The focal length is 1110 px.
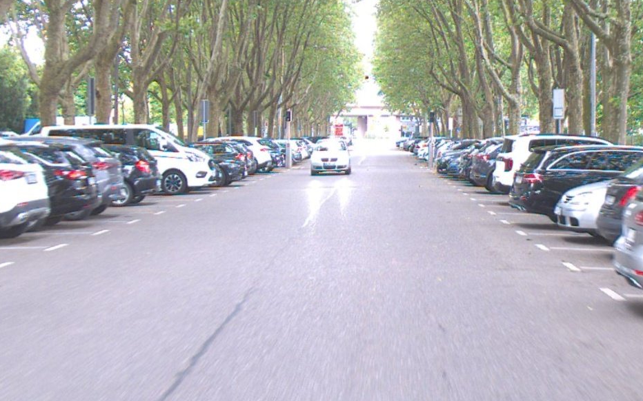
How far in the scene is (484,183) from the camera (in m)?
31.9

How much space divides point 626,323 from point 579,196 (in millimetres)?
8063

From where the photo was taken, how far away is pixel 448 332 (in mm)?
8885

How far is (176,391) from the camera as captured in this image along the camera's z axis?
6.95m

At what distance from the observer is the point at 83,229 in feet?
66.2

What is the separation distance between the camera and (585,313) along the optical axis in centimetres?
989

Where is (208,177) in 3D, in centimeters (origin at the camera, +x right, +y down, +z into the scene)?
(-322, -64, 3218)

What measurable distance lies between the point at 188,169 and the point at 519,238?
1621 cm

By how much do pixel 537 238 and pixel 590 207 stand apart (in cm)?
108

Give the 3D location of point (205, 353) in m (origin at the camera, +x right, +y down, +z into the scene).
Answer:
(-0.82, 1.04, 8.17)

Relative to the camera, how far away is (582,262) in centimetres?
1424

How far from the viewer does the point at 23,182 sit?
17149 millimetres

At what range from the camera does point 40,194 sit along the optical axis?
17.8 meters

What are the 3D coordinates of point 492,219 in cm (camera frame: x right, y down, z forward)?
(333, 36, 2159)

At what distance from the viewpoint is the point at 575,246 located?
16.3 m
